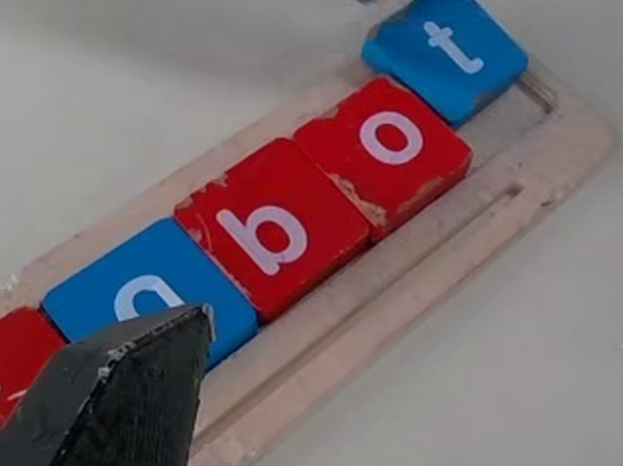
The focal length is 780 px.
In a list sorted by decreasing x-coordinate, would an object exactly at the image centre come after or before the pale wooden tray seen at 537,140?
after
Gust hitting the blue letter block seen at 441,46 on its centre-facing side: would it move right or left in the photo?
right
